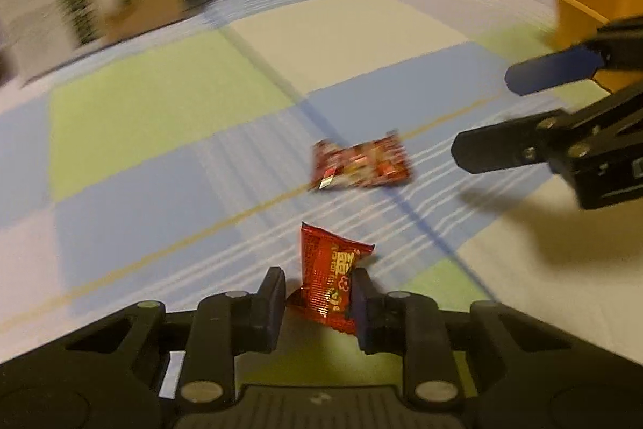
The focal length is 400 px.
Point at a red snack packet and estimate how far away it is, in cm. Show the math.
Pixel: (330, 283)
Opposite edges: (318, 322), (338, 235)
Apparent size = sqrt((338 - 318)^2 + (322 - 235)^2) = 89 px
Real size ≈ 3.7 cm
Depth = focal length * real size / apparent size = 400 * 3.7 / 89 = 16.6 cm
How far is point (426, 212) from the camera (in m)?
0.207
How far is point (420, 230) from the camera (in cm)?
19.9
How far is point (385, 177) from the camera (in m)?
0.219
